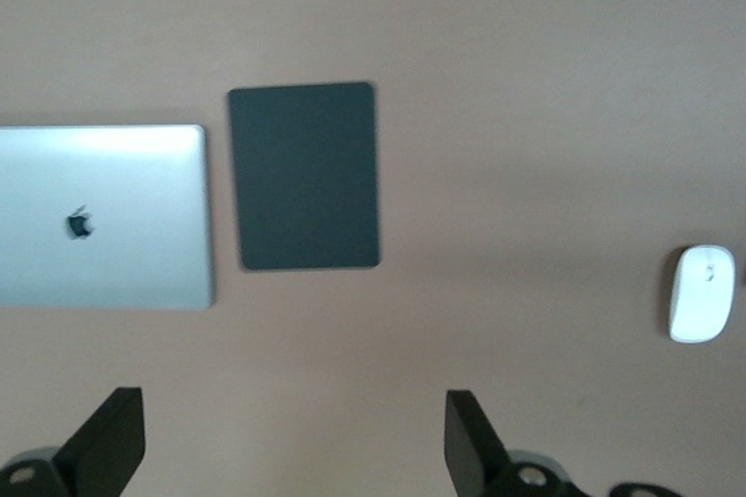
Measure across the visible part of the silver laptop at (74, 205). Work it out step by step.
True size ≈ 21.4 cm
Endpoints: (74, 127), (76, 306)
Size in the image = √((76 - 74)² + (306 - 127)²) = 179 px
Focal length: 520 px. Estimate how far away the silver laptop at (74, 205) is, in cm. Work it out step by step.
Depth = focal length × true size / size in the image = 520 × 21.4 / 179 = 62.2 cm
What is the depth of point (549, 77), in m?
0.545
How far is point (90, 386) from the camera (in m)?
0.644
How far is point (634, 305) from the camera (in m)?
0.593
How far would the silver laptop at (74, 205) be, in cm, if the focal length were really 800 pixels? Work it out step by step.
Depth = focal length × true size / size in the image = 800 × 21.4 / 179 = 95.6 cm
